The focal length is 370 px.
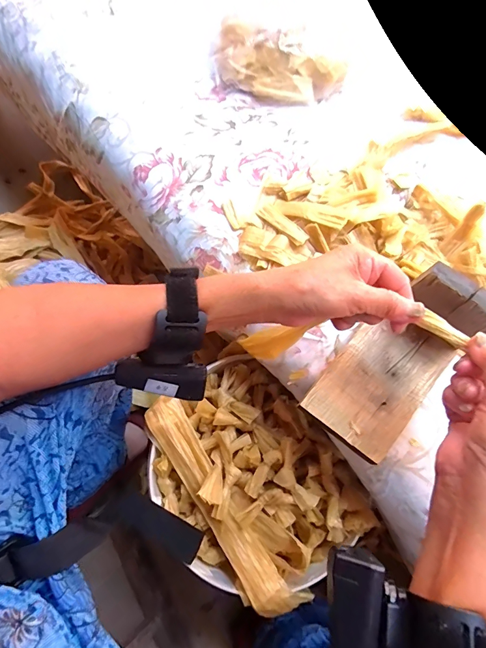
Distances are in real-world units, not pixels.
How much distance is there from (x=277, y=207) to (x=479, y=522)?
325 mm

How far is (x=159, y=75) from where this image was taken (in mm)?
485

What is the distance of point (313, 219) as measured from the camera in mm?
376

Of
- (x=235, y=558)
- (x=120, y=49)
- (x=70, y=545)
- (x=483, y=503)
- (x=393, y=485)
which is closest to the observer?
(x=483, y=503)

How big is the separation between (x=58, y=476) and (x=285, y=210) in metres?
0.332

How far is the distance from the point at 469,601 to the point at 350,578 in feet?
0.208

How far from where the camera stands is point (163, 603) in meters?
0.586

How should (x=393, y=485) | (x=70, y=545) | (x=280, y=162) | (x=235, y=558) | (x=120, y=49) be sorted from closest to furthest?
(x=70, y=545), (x=393, y=485), (x=235, y=558), (x=280, y=162), (x=120, y=49)

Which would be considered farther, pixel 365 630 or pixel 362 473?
pixel 362 473

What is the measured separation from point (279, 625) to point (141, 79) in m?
0.734

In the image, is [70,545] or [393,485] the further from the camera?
[393,485]

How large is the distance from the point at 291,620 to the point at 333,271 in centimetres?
47.5

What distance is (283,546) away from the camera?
0.389m

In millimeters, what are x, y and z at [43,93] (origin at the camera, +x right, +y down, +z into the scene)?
(-279, -322, 511)

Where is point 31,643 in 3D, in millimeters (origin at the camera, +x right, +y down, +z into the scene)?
(-144, 218, 249)

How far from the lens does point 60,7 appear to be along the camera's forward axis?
52.1cm

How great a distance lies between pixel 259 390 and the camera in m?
0.456

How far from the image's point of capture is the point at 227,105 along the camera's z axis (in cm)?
46.3

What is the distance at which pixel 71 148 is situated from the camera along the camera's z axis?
528 mm

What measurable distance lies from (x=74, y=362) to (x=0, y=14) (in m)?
0.593

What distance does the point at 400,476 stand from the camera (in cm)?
33.8

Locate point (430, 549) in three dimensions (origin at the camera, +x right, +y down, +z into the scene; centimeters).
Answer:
(11.9, 14.3, 23.1)

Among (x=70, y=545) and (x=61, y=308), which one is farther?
(x=70, y=545)
